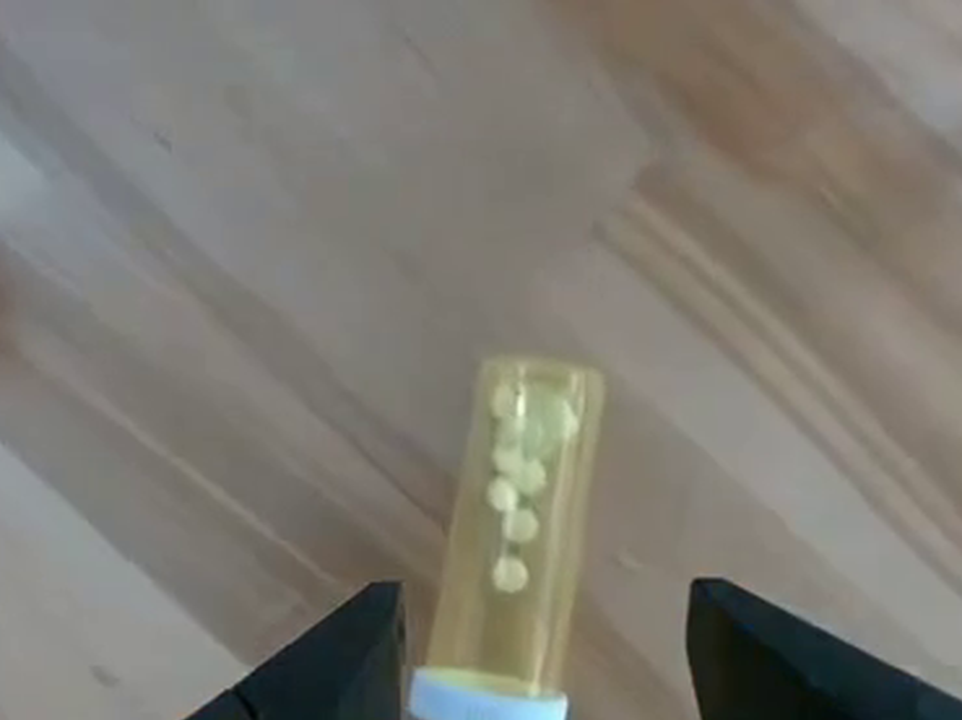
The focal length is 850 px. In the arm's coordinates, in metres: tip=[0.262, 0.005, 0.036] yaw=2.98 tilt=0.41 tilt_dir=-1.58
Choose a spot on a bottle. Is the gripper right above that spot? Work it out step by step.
Bottle: pixel (490, 692)
Where the gripper would land: (551, 579)
Offset right in the image ~ -0.011 m
Offset up in the image ~ -0.019 m
Image right, in the arm's axes = (cos(yaw), sin(yaw)) = (cos(2.98), sin(2.98)) = (-0.987, 0.161)
Image up, in the arm's axes = (-sin(yaw), cos(yaw)) = (-0.161, -0.987)
Move = offset right * image right + offset up * image up = -0.011 * (-0.987, 0.161) + (-0.019) * (-0.161, -0.987) = (0.014, 0.017) m
Target = tip + move = (0.262, 0.005) + (0.014, 0.017) = (0.276, 0.022) m
Distance to move = sqrt(0.014**2 + 0.017**2) = 0.022 m
Lined up (within 0.02 m)? 0.022 >= 0.02, so no
